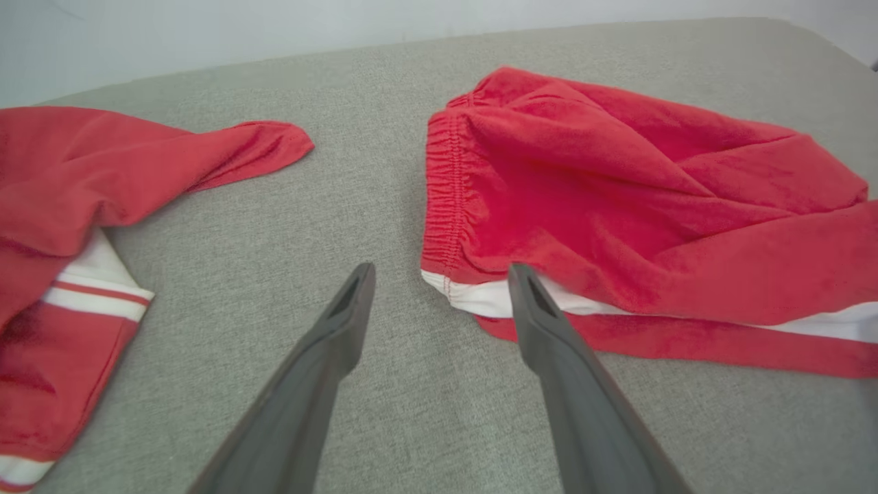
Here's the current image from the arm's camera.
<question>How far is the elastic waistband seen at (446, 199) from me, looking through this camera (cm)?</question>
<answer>15</answer>
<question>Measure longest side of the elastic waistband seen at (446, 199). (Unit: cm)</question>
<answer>7</answer>
